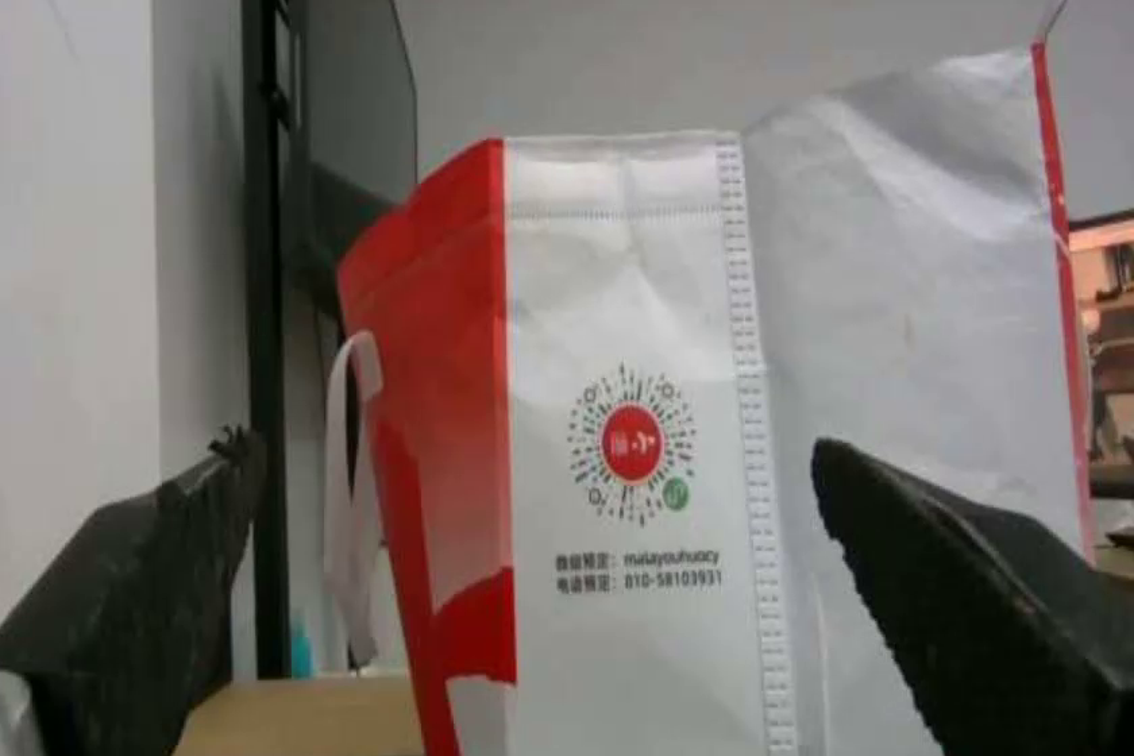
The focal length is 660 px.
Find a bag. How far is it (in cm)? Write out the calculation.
Location: (614, 334)
Edges: (331, 485), (1086, 485)
Size in the image = 1086 - 331 = 755 px
True size ≈ 30.1 cm
Distance = focal length × true size / size in the image = 660 × 30.1 / 755 = 26.3 cm
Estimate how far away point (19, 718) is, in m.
0.065
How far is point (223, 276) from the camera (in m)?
1.029
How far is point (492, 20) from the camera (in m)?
2.902
